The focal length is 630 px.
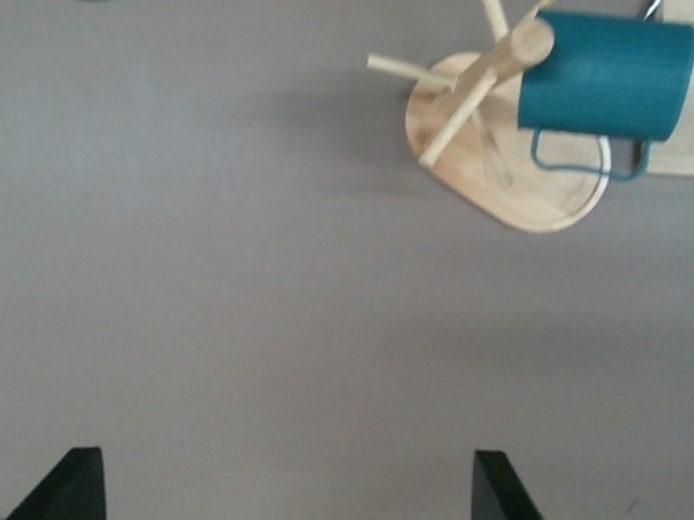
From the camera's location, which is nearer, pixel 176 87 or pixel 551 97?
pixel 551 97

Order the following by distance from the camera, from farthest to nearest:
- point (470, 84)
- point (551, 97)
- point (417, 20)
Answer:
point (417, 20) > point (470, 84) > point (551, 97)

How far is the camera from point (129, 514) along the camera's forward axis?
2.245ft

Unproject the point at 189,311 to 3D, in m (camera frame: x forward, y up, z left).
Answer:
(0.659, -0.054, 0.168)

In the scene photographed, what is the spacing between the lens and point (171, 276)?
2.146ft

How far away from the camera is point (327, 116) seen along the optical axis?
2.092 feet

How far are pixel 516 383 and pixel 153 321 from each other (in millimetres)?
392

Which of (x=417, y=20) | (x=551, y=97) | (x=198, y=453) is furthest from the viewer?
(x=198, y=453)

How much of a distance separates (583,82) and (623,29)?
39 millimetres

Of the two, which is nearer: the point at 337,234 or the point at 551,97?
the point at 551,97

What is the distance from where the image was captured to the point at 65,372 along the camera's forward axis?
0.66m

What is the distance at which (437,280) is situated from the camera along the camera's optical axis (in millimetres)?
659

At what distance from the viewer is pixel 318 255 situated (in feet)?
2.15

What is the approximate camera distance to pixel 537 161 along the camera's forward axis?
2.067 feet

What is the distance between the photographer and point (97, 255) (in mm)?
650

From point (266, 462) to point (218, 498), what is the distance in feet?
0.22

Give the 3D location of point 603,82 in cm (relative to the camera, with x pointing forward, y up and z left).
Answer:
(39.2, 11.1, -16.0)

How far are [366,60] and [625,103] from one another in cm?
30.1

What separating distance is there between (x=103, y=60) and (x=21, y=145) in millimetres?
124

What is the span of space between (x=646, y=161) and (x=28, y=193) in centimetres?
63.6

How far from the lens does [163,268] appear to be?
653 mm

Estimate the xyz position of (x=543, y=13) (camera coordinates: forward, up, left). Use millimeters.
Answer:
(397, 157, -125)
